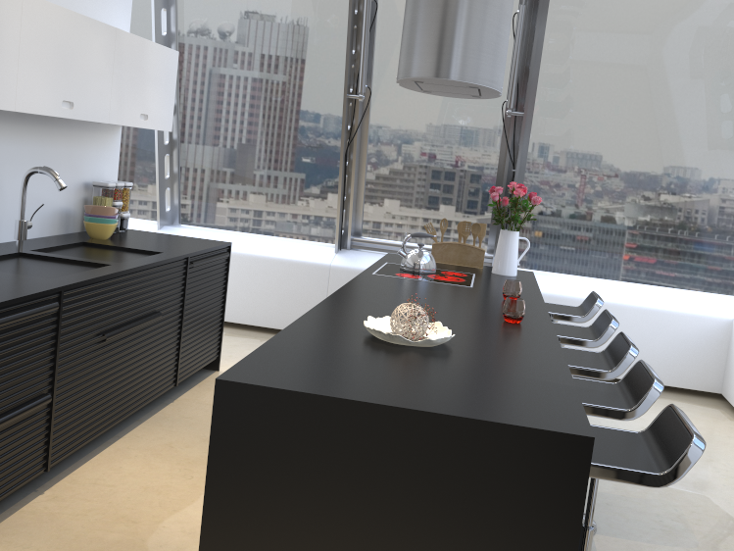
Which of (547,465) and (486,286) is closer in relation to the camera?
(547,465)

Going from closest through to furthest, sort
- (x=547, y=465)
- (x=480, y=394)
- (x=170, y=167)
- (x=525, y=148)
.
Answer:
(x=547, y=465)
(x=480, y=394)
(x=525, y=148)
(x=170, y=167)

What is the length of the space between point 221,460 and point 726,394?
5.04m

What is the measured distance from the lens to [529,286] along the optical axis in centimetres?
511

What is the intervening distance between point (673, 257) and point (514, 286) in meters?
3.03

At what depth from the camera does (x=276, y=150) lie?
7.15 meters

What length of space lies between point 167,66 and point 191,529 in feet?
10.1

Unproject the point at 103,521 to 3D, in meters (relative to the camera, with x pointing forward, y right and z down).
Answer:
(3.36, -1.01, 0.94)

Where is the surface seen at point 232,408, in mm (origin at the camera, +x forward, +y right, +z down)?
(2357, -363, 359)

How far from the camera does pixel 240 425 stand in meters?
2.36

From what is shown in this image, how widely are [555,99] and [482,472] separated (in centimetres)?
484

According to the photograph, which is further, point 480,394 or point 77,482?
point 77,482

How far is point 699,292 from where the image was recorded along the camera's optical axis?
22.9ft

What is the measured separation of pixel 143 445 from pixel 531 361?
2089mm

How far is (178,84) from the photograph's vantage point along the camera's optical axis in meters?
7.08

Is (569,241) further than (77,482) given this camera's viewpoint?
Yes

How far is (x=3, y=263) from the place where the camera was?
12.8ft

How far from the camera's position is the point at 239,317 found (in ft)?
23.1

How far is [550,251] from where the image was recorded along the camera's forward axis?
708cm

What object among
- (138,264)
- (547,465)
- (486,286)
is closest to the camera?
(547,465)

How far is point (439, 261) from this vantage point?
5.83 metres

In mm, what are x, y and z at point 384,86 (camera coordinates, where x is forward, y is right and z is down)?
(6792, 138, -1482)

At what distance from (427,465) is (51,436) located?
1.89 meters
